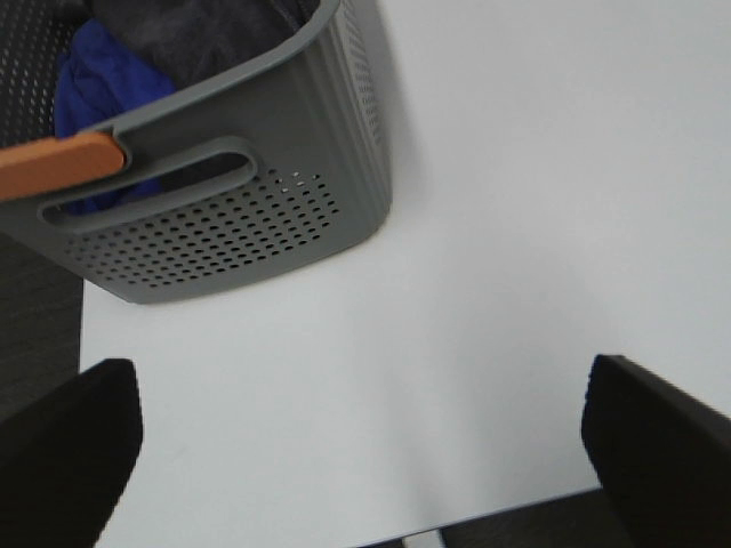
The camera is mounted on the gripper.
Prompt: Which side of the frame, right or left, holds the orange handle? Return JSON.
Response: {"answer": "left"}

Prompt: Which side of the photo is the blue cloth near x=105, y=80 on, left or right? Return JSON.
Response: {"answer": "left"}

